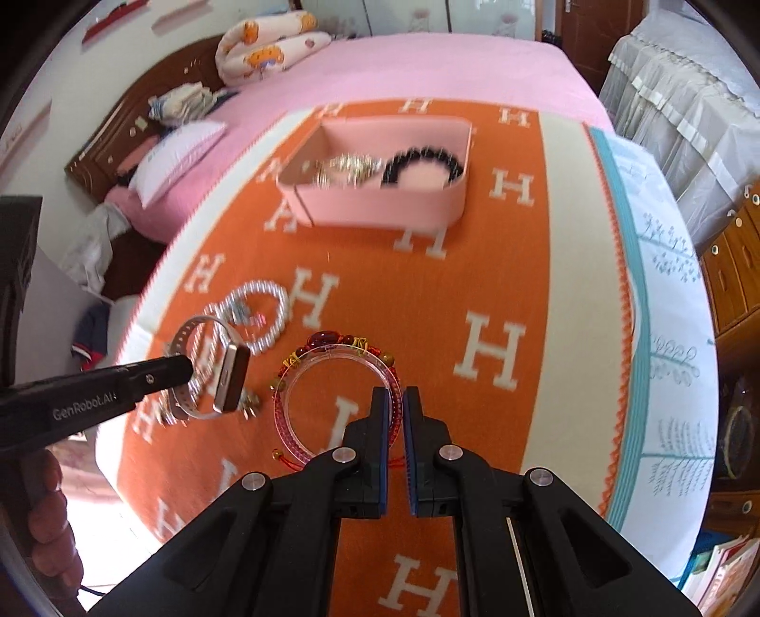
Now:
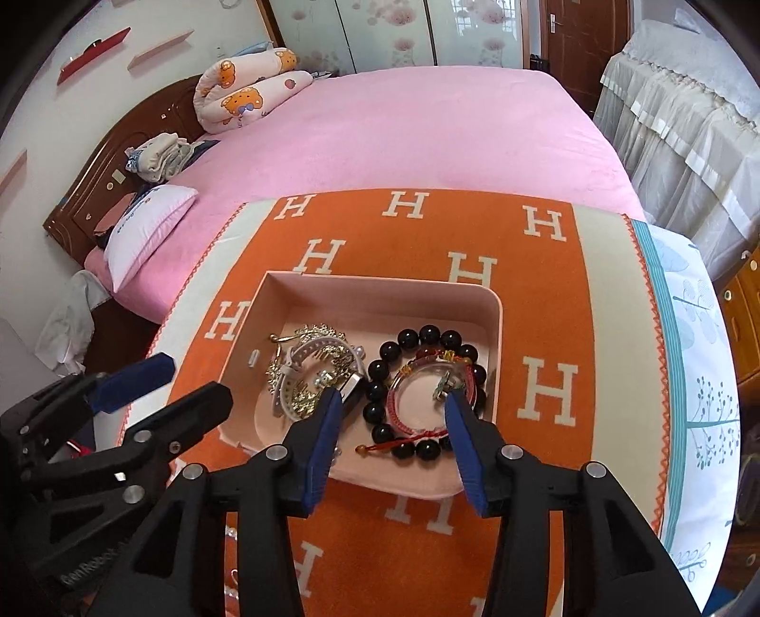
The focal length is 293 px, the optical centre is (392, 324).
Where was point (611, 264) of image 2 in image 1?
[565, 141]
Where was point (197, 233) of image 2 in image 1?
[228, 155]
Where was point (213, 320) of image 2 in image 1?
[263, 171]
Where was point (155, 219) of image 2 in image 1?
[186, 147]
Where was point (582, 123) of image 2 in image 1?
[578, 85]
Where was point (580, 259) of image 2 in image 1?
[539, 136]
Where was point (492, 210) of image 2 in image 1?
[476, 110]
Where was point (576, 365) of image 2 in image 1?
[532, 179]
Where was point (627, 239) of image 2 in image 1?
[581, 133]
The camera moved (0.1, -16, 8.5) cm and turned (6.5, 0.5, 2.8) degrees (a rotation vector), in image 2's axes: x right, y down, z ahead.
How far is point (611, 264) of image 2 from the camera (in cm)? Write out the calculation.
Match in image 1: (565, 141)
Lens distortion: too large to triangulate
Depth ~ 21.9 cm
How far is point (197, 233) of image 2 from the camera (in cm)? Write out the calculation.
Match in image 1: (228, 155)
Lens distortion: too large to triangulate
Depth ~ 62.2 cm
